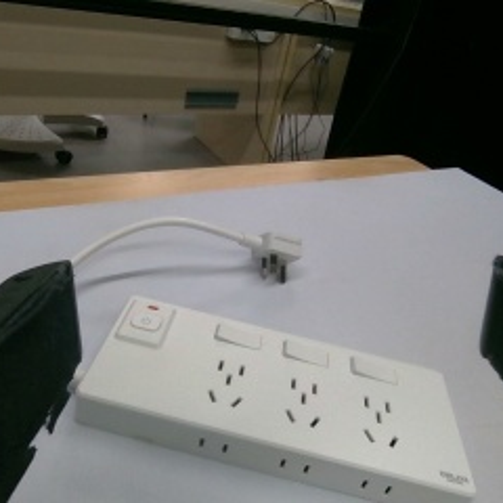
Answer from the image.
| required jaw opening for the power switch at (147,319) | 2.6 cm |
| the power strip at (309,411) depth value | 25.4 cm |
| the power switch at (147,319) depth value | 28.6 cm |
